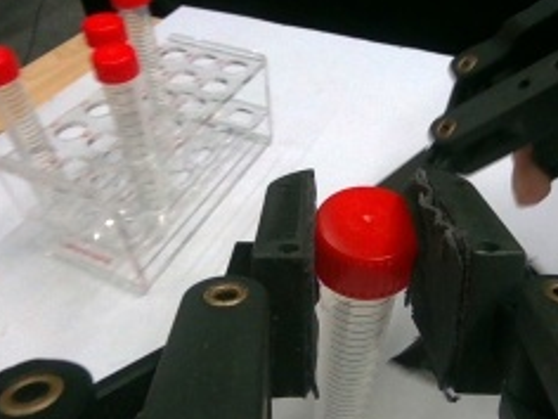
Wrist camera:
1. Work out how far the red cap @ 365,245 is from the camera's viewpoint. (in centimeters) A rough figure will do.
9 cm
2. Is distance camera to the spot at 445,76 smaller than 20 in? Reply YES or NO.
YES
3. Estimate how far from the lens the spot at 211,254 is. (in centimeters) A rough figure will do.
32 cm
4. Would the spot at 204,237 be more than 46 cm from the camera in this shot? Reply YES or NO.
NO
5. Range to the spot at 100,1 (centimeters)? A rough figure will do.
143 cm
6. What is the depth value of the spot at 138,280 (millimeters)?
297 mm
